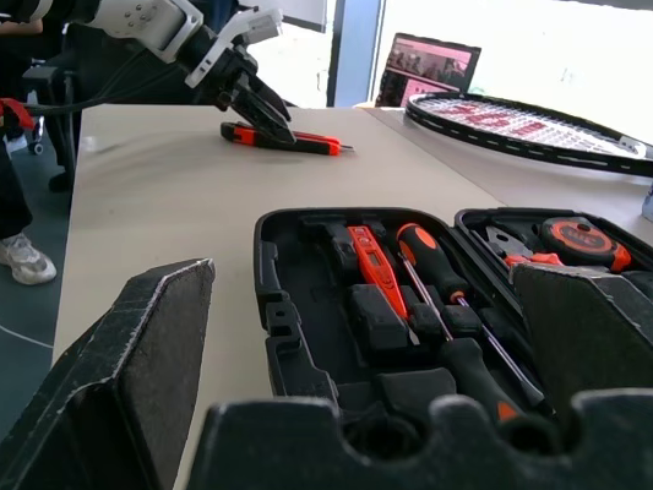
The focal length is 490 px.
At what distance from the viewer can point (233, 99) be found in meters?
0.479

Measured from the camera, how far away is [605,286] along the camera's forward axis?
0.073 meters

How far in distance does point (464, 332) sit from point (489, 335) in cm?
1.4

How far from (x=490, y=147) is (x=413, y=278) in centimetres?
31.7

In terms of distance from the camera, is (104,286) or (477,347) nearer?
(477,347)

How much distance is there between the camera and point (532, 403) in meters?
0.210

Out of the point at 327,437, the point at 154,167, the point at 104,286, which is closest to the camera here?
the point at 327,437

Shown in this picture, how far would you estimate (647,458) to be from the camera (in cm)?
4.2

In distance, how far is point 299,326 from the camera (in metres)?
0.235

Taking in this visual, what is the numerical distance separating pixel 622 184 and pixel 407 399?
18.92 inches

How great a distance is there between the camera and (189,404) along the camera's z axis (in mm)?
82

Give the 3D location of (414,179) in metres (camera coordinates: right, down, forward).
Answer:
(0.090, -0.066, 0.493)

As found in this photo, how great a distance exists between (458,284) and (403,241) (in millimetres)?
60

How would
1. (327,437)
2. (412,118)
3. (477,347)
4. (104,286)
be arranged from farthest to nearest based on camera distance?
(412,118), (104,286), (477,347), (327,437)

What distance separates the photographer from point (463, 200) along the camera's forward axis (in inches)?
18.00

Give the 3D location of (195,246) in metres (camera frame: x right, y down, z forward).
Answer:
(-0.089, 0.001, 0.331)

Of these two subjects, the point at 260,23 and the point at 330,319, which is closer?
the point at 330,319

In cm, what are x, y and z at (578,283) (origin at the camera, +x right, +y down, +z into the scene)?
(4.1, 0.6, 7.8)

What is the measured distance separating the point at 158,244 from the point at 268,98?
0.223 metres

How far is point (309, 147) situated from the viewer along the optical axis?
514 millimetres

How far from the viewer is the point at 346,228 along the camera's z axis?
331 mm

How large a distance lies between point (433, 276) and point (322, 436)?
0.253 metres

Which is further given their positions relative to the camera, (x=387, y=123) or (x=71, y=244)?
(x=387, y=123)
